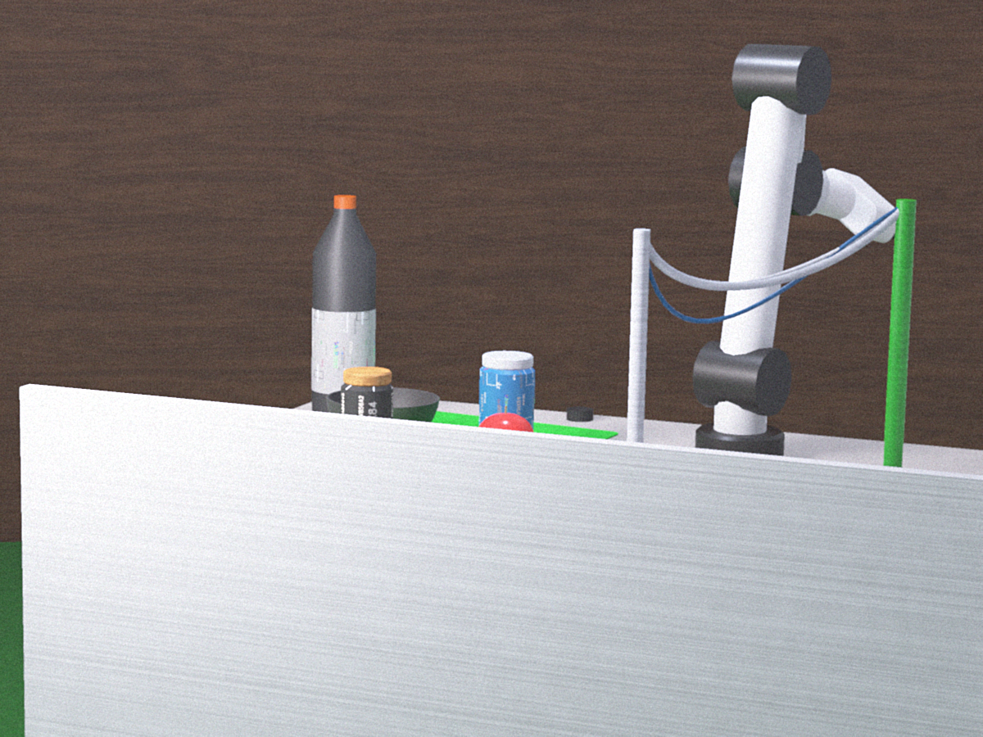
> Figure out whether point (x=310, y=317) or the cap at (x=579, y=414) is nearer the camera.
the cap at (x=579, y=414)
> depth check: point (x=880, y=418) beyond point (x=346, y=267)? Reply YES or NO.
YES
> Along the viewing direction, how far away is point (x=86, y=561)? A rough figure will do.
about 2.6 m
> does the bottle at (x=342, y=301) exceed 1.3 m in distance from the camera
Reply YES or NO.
YES
